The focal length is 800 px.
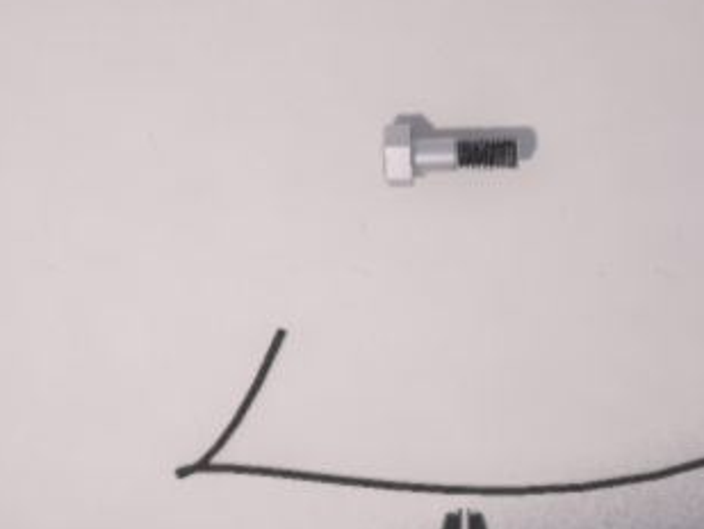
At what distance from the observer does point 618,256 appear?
1.272ft

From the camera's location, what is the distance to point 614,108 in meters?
0.362

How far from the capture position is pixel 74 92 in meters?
0.391

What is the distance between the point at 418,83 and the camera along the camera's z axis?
0.370m

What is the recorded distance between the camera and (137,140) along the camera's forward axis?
15.59 inches

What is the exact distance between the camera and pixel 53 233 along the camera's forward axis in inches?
16.52

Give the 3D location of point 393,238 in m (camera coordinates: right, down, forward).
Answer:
(0.021, -0.012, 0.399)

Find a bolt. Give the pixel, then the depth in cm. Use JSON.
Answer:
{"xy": [440, 153], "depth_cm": 36.0}

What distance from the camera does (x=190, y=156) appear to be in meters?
0.396

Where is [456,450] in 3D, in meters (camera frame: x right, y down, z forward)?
(0.059, 0.105, 0.441)

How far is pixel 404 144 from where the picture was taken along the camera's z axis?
35.6 cm
